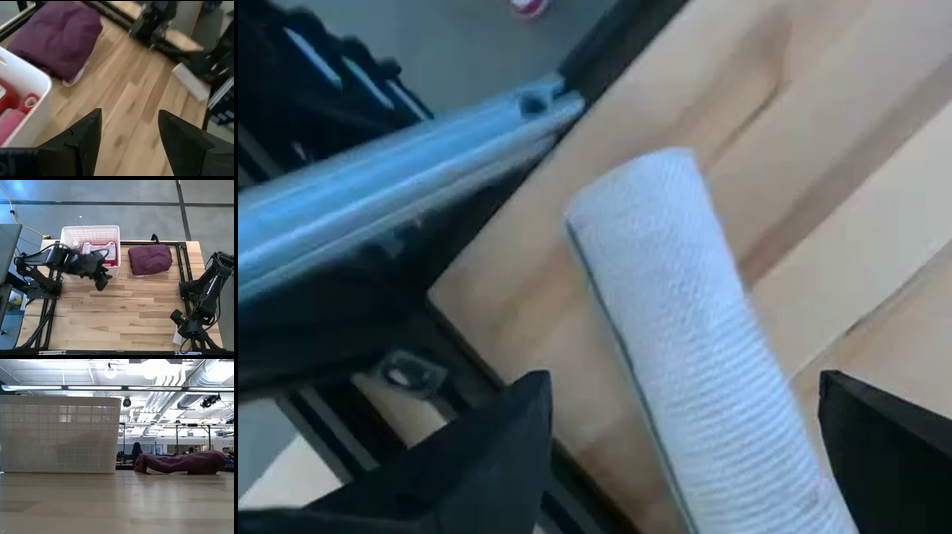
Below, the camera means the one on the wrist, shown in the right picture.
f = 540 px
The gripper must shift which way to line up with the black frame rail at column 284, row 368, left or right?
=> left
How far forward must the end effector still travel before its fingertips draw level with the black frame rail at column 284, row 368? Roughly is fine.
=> 5 cm
